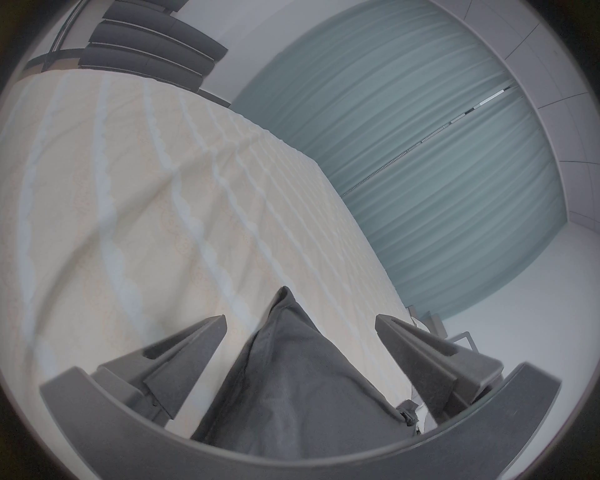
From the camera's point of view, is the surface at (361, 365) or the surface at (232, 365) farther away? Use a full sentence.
Of the two, the surface at (232, 365) and the surface at (361, 365), the farther is the surface at (361, 365).
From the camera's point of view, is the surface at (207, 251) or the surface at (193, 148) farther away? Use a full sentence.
Of the two, the surface at (193, 148) and the surface at (207, 251), the farther is the surface at (193, 148).
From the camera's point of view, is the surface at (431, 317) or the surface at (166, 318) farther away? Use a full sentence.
Of the two, the surface at (166, 318) and the surface at (431, 317), the farther is the surface at (431, 317).
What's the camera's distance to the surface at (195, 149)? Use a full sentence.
Measured from the camera, the surface at (195, 149) is 18.9 cm away.
